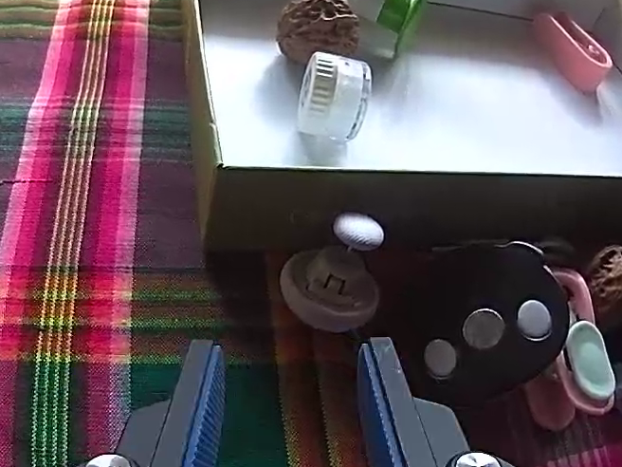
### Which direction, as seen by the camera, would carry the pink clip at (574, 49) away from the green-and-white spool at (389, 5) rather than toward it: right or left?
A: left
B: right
B

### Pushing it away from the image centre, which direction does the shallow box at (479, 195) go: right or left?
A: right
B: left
A

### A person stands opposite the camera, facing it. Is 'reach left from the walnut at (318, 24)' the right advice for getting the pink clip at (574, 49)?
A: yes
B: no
A

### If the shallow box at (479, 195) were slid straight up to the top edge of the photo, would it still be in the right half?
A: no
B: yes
B

